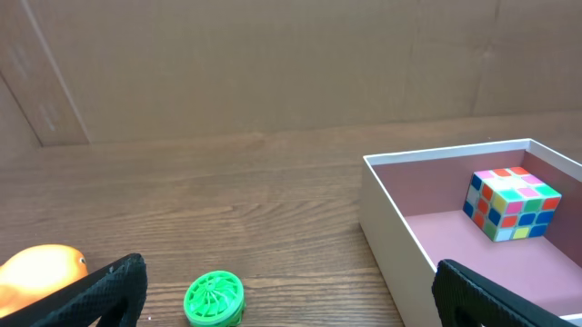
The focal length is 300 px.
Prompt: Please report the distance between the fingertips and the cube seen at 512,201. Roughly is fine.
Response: It's 29 cm.

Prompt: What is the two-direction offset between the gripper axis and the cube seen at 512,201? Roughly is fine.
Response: Move the gripper 22 cm to the right and 9 cm down.

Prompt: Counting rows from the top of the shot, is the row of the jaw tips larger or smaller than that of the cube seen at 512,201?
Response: The row number is larger for the jaw tips.

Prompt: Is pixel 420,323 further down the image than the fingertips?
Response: Yes.

